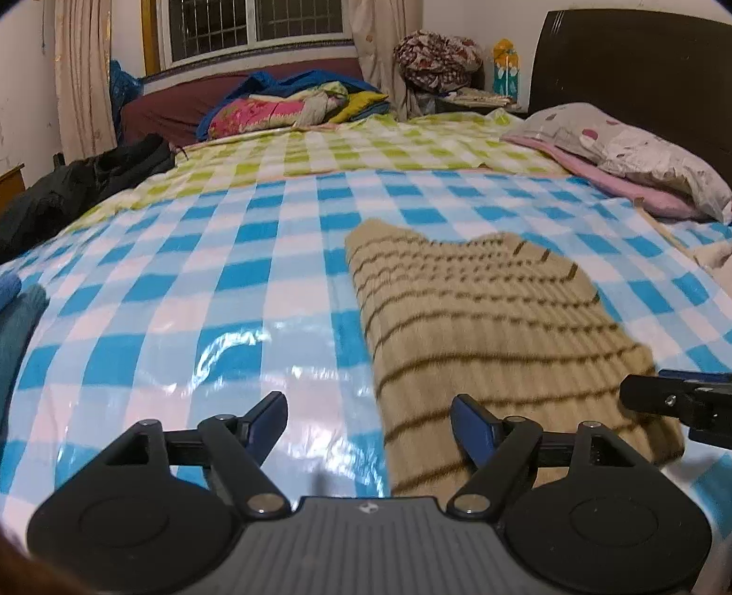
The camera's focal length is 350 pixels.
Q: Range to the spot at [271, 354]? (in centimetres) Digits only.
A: 25.6
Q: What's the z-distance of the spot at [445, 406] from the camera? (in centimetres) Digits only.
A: 15.7
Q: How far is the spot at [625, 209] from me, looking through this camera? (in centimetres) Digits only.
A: 50.3
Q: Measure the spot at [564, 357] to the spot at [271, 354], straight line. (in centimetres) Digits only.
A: 20.3
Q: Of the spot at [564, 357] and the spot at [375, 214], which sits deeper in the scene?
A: spot at [375, 214]
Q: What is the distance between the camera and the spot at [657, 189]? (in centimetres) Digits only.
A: 50.8
